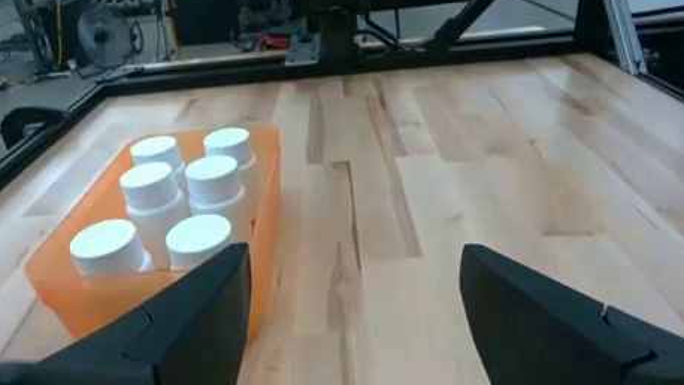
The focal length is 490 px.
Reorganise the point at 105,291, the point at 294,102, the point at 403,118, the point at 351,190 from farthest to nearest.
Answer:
the point at 294,102, the point at 403,118, the point at 351,190, the point at 105,291

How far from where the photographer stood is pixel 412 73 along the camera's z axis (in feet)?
2.086

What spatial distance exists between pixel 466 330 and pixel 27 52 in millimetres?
3904

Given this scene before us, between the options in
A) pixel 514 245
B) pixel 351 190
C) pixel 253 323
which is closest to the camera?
pixel 253 323

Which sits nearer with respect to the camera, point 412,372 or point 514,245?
point 412,372

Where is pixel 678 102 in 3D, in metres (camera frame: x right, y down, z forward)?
(0.336, -0.091, 0.498)

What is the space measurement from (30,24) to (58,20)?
7.53 inches

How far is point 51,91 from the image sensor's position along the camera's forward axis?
8.985 feet

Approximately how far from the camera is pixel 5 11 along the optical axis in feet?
10.705

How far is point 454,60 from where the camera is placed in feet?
2.141

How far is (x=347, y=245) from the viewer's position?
13.43 inches

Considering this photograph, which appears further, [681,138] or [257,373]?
[681,138]

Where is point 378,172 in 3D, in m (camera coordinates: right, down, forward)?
(0.031, -0.017, 0.419)

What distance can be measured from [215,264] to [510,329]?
5.5cm

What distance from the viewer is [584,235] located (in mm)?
334

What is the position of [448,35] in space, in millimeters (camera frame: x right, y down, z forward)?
(143, -212, 654)

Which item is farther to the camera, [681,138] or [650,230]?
[681,138]

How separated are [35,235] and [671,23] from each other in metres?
0.816

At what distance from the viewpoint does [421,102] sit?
21.42 inches

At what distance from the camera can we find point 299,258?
33.2 centimetres

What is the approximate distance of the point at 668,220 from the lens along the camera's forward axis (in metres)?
0.343

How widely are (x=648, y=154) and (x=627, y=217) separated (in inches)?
3.98

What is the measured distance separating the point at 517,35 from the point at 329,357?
0.585m
